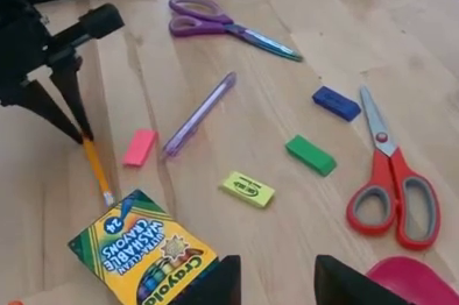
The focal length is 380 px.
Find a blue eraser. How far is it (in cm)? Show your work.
Position in the image: (327, 98)
Opposite edges: (316, 92), (357, 114)
Apparent size = √((357 − 316)² + (114 − 92)²) = 47 px
Actual size ≈ 4.9 cm
Depth = focal length × actual size ÷ apparent size = 380 × 4.9 ÷ 47 = 39.6 cm
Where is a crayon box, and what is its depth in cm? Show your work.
Position in the image: (139, 250)
Opposite edges: (107, 285), (175, 221)
Apparent size = √((175 − 107)² + (285 − 221)²) = 93 px
Actual size ≈ 6.8 cm
Depth = focal length × actual size ÷ apparent size = 380 × 6.8 ÷ 93 = 27.8 cm
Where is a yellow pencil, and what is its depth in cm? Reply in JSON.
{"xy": [92, 156], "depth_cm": 36.8}
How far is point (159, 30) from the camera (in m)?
0.487
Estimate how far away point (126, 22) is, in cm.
50.1
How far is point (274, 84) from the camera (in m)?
0.417
